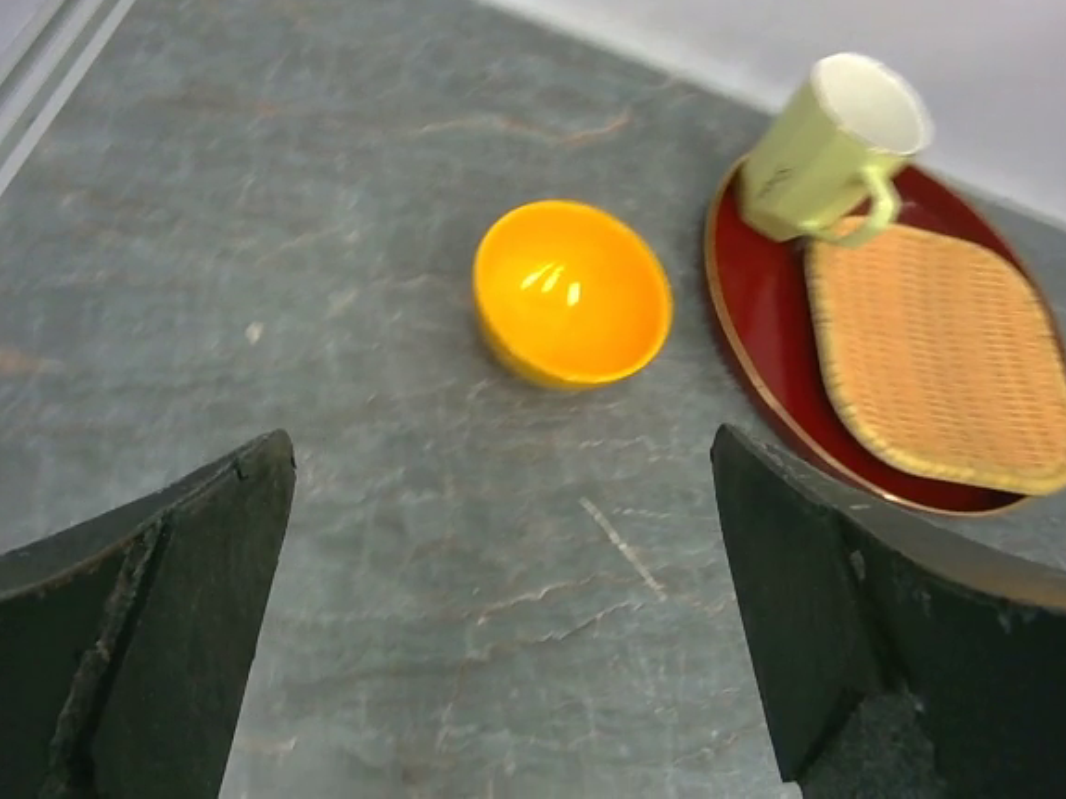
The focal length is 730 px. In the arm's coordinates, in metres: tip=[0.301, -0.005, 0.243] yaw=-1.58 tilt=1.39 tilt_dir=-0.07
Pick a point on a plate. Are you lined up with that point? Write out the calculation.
Plate: pixel (753, 275)
Spot straight below the gripper: (372, 621)
Error right in the picture ≈ 0.243 m
Error up in the picture ≈ 0.238 m
Picture right, in the arm's axes = (cos(yaw), sin(yaw)) = (cos(-1.58), sin(-1.58)) = (-0.009, -1.000)
Picture up, in the arm's axes = (-sin(yaw), cos(yaw)) = (1.000, -0.009)
Move = error right * picture right + error up * picture up = 0.243 * (-0.009, -1.000) + 0.238 * (1.000, -0.009) = (0.236, -0.245) m
New position = tip + move = (0.301, -0.005) + (0.236, -0.245) = (0.537, -0.250) m
Distance to move = sqrt(0.236^2 + (-0.245)^2) = 0.340 m
Lined up (within 0.02 m)? 0.340 >= 0.02, so no
